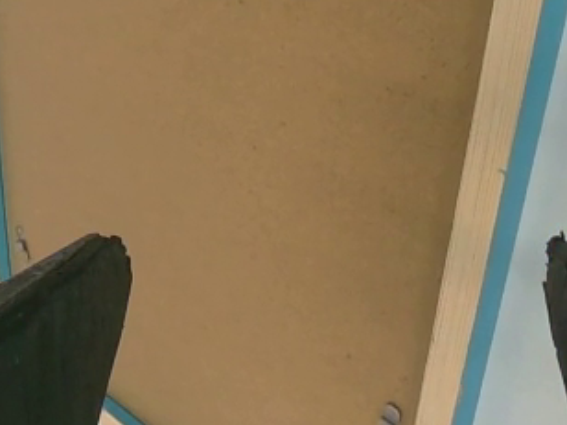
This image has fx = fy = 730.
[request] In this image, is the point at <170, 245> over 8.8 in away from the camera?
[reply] Yes
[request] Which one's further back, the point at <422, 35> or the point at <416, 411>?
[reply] The point at <416, 411>
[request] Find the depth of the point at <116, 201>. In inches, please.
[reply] 14.7 in
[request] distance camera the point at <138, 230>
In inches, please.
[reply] 14.5 in
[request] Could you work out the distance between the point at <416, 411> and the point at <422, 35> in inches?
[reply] 5.6 in
